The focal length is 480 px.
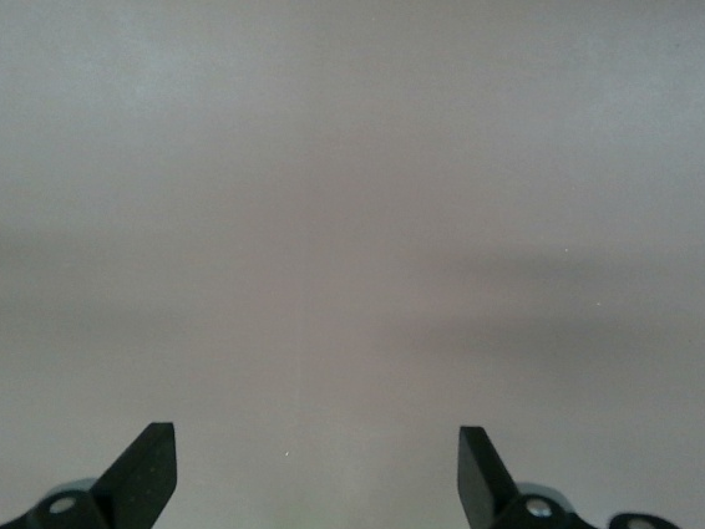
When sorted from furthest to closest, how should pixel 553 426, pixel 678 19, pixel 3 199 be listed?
pixel 553 426 > pixel 3 199 > pixel 678 19

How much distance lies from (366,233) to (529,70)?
0.802 feet

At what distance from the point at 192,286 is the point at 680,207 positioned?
0.56m

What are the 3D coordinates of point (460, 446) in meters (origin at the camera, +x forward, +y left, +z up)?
(0.146, -0.033, -0.055)

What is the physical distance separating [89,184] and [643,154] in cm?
61.3

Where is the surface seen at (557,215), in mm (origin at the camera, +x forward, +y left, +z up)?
(538, -230, 55)

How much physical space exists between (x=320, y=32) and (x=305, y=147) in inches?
4.64

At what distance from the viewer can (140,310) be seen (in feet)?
1.86

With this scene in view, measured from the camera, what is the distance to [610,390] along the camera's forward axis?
0.58 meters

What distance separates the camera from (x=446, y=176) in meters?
0.53

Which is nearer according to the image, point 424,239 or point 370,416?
point 424,239

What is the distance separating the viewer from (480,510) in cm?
12.5

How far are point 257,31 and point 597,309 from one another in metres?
0.49

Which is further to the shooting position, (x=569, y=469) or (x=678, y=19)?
(x=569, y=469)

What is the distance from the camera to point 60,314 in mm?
569

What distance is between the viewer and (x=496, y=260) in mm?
550

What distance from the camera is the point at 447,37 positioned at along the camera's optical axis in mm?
497

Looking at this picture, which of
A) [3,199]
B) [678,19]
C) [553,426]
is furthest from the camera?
[553,426]

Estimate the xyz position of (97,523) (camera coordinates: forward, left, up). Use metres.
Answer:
(0.106, 0.056, -0.057)

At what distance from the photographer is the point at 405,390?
58.7 cm

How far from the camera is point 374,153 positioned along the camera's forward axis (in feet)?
1.72

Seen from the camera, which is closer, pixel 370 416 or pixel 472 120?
pixel 472 120

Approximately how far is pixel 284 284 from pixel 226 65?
0.806 feet
